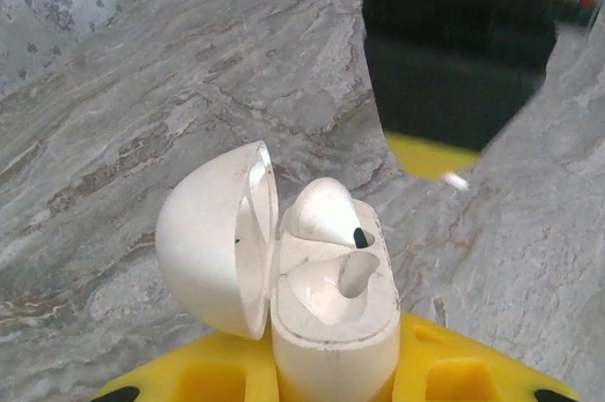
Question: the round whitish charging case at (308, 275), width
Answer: Roughly 4.5 cm.

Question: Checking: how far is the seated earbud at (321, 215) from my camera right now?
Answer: Roughly 8.6 cm from the viewpoint.

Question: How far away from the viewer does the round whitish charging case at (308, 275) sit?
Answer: The round whitish charging case at (308, 275) sits about 7.5 cm away.

